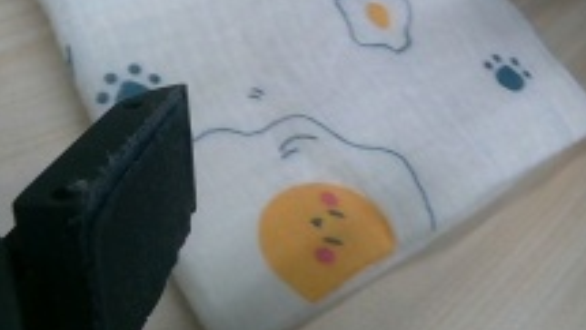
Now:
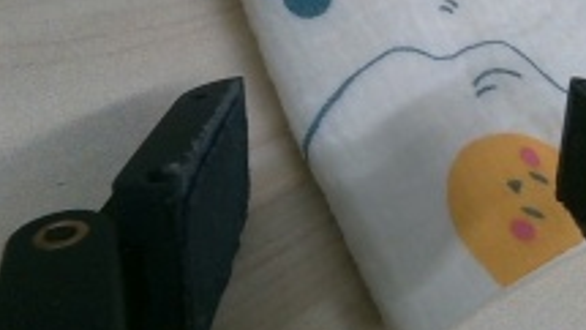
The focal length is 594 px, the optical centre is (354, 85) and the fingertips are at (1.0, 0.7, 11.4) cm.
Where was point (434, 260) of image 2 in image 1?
[247, 285]
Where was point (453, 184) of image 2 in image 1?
[264, 225]
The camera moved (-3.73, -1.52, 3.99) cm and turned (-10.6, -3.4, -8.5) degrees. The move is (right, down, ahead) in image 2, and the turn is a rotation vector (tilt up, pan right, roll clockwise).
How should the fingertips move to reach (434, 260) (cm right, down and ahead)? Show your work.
Same point in image 1: (247, 285)
Lens distortion: small
Corrected for the turn = (247, 285) rotated by (10.6, 3.4, 8.5) degrees = (268, 153)
Disparity in x = 268 − 434 = -166 px
Pixels from centre = 268 − 354 = -86 px
Depth = (focal length × move right − pixels from centre × move ahead) ÷ disparity = (594 × (-3.73) − (-86) × 3.99) ÷ (-166) = (-2215.62 − (-343.14)) ÷ (-166) = -1872.48 ÷ (-166) = 11.3 cm
Right of the camera = (x − centre x) × depth ÷ focal length = (434 − 354) × 11.3 ÷ 594 = 1.5 cm
Down from the camera = (y − centre y) × depth ÷ focal length = (260 − 85) × 11.3 ÷ 594 = 3.3 cm
Offset = (right, down, depth) − fingertips = (1.5, 3.3, 11.3) − (1.0, 0.7, 11.4) = (0.5, 2.6, -0.1) cm
If I closed now, would that point be between the fingertips? no
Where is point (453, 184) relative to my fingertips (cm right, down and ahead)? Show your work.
Same point in image 1: (264, 225)
Lens distortion: small
Corrected for the turn = (264, 225) rotated by (10.6, 3.4, 8.5) degrees = (290, 101)
Disparity in x = 290 − 453 = -163 px
Pixels from centre = 290 − 354 = -64 px
Depth = (focal length × move right − pixels from centre × move ahead) ÷ disparity = (594 × (-3.73) − (-64) × 3.99) ÷ (-163) = (-2215.62 − (-255.36)) ÷ (-163) = -1960.26 ÷ (-163) = 12.0 cm
Right of the camera = (x − centre x) × depth ÷ focal length = (453 − 354) × 12.0 ÷ 594 = 2.0 cm
Down from the camera = (y − centre y) × depth ÷ focal length = (184 − 85) × 12.0 ÷ 594 = 2.0 cm
Offset = (right, down, depth) − fingertips = (2.0, 2.0, 12.0) − (1.0, 0.7, 11.4) = (1.0, 1.3, 0.6) cm
If I closed now, would that point be between the fingertips? maybe
